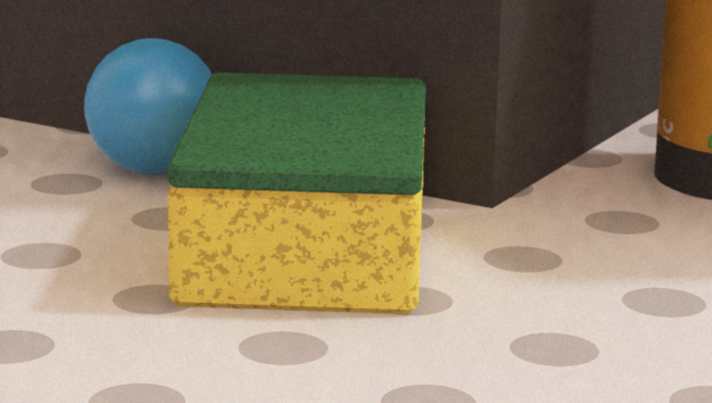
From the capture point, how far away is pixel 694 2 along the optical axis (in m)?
0.60

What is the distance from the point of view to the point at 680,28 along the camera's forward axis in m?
0.61

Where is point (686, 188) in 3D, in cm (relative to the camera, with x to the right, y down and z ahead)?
(10.3, -0.4, 61.5)

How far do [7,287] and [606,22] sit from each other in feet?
0.77

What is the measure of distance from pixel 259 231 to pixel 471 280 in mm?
67

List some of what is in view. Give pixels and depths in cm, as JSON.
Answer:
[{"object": "sponge", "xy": [299, 195], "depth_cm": 50.1}]

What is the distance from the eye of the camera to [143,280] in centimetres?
53.1

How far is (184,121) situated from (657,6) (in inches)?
7.44

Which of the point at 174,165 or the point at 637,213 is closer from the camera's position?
the point at 174,165

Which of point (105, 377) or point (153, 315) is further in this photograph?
point (153, 315)

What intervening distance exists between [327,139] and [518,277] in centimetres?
6.6

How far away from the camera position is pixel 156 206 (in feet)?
1.94

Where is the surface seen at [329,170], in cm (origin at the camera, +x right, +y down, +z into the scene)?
(-0.7, -0.8, 49.9)

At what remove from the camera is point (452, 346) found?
490mm

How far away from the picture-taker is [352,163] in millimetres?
505

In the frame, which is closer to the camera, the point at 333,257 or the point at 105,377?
the point at 105,377

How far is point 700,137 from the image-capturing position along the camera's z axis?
0.61m

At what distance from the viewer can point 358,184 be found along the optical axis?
0.50 m
